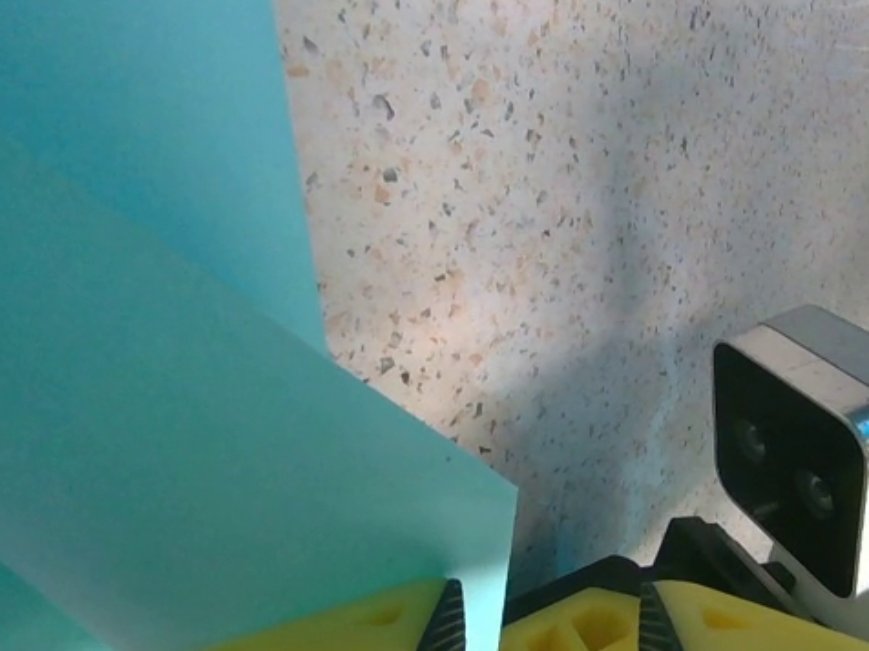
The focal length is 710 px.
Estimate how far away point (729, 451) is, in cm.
15.2
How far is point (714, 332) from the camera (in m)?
0.251
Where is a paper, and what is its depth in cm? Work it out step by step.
Pixel: (179, 471)
Endpoints: (92, 632), (296, 339)
Apparent span = √((296 - 92)² + (632 - 339)²) = 357 px
Real span ≈ 4.2 cm
Distance from the camera = focal length · real span / apparent span = 710 · 4.2 / 357 = 8.4 cm
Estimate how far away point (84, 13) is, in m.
0.075
